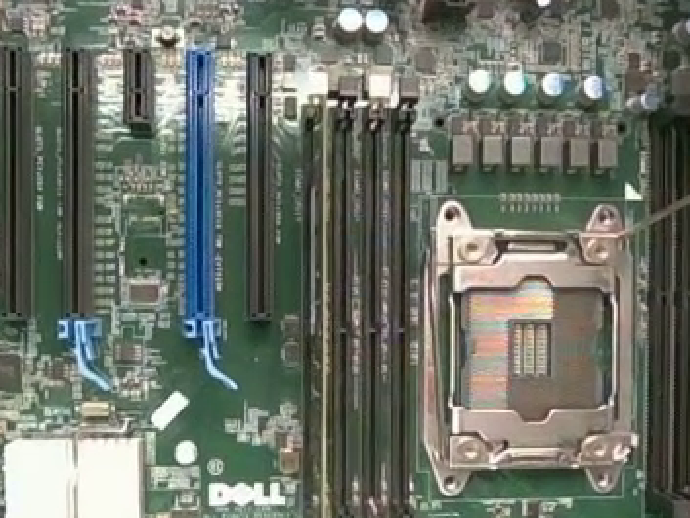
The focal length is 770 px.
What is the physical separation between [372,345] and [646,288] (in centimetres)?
10.3

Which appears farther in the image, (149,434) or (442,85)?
(442,85)

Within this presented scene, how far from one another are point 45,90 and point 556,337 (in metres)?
0.20

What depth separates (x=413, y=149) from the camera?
27.5cm

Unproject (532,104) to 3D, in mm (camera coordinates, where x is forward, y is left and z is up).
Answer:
(282, -66, 54)

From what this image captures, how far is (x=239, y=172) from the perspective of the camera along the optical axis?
267mm

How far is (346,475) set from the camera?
0.858 feet

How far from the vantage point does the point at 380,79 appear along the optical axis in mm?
256

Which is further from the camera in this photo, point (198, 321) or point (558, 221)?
point (558, 221)

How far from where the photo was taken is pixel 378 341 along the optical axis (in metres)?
0.27

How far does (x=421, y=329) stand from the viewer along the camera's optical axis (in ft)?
0.89

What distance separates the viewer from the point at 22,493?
0.790ft

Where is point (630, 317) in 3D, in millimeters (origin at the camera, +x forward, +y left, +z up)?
(279, -102, -21)

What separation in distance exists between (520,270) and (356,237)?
0.191 feet

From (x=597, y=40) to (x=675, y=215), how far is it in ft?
0.23

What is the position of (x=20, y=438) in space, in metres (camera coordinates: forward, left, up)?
(0.251, 0.110, -0.061)

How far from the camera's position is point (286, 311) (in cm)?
26.6

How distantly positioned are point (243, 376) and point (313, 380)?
0.080ft

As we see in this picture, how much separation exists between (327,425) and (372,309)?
0.140 ft

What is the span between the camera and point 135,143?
0.26 m
